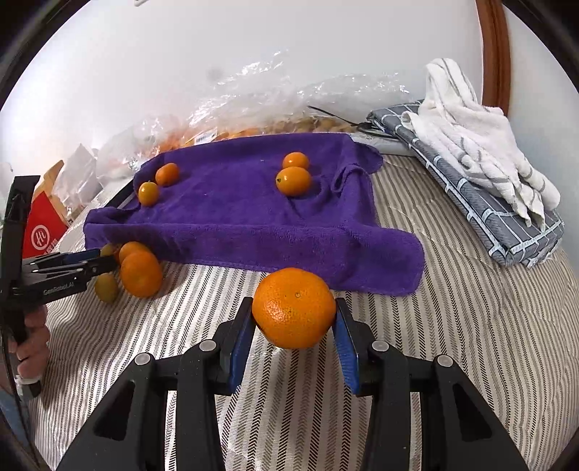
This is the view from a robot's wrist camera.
Prompt: Give me the width of the large round orange seen at x=294, y=304, please.
Options: 26 mm | 12 mm | 39 mm | 17 mm
Response: 39 mm

Prompt: Which object, the purple towel or the large round orange seen at x=294, y=304, has more distance to the camera?
Options: the purple towel | the large round orange
Response: the purple towel

